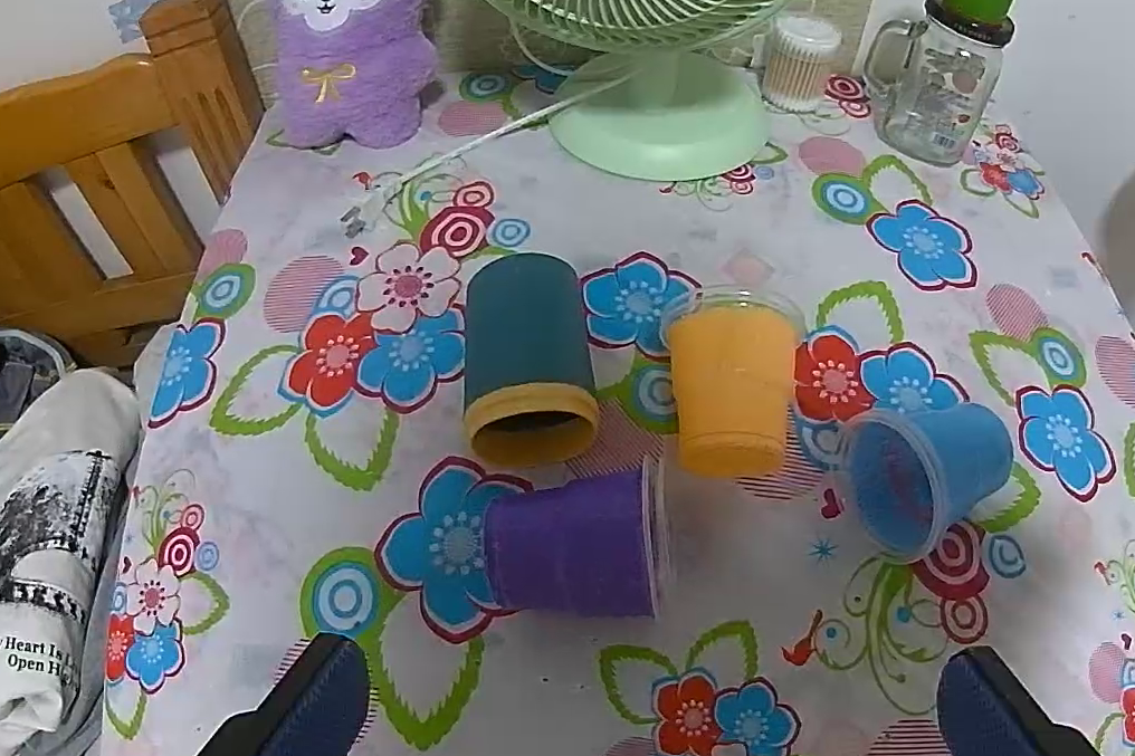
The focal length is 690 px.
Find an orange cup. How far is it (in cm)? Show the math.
Pixel: (732, 343)
Opposite edges: (673, 381), (792, 381)
Size in pixels = 792 - 673 = 119 px
Physical size ≈ 6.0 cm
Depth = focal length × physical size / size in pixels = 690 × 6.0 / 119 = 34.8 cm
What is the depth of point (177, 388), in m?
0.372
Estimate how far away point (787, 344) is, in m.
0.343
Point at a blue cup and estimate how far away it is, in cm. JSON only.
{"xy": [887, 453], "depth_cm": 35.2}
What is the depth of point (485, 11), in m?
0.494
